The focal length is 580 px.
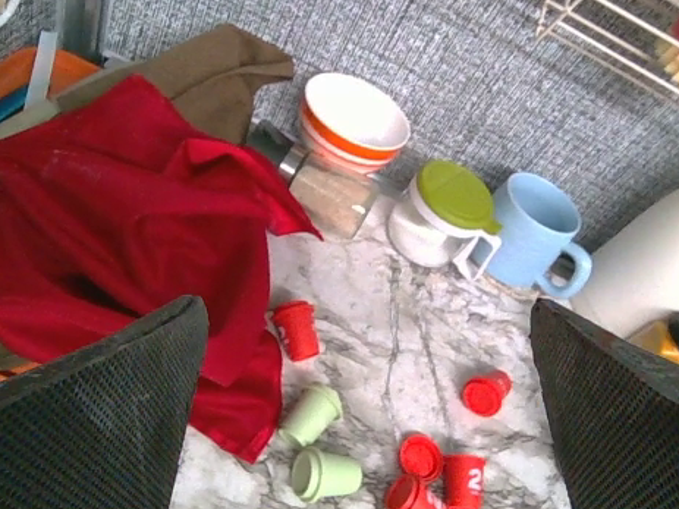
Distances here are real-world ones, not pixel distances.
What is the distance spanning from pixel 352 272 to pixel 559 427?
42.9 cm

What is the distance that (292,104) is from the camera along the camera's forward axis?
2.097ft

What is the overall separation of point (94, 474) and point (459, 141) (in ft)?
2.010

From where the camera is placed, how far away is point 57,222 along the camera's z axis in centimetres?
39.2

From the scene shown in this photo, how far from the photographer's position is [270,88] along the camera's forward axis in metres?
0.629

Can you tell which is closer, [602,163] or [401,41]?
[401,41]

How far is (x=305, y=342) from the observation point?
0.456 metres

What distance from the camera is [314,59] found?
61.4 cm

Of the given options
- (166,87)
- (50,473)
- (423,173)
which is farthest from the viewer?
(423,173)

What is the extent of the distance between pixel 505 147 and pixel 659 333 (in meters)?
0.258

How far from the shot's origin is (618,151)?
0.625 meters

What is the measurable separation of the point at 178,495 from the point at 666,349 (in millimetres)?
451

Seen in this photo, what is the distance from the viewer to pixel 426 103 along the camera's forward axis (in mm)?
628

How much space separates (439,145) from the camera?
2.176ft

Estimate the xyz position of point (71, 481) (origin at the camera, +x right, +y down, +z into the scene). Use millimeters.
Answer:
(-39, 33, 86)

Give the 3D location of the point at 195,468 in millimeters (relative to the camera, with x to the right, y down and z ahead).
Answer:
(-95, 143, 391)

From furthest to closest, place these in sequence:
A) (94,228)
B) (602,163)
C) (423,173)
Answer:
(602,163), (423,173), (94,228)

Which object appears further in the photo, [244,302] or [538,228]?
[538,228]

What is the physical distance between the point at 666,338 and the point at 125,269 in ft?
1.596

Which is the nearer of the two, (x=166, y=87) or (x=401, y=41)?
(x=166, y=87)

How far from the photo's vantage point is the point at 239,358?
1.273 ft

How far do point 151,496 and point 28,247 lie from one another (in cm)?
30.7

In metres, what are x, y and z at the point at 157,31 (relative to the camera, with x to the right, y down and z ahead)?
(-0.194, -0.238, 0.616)
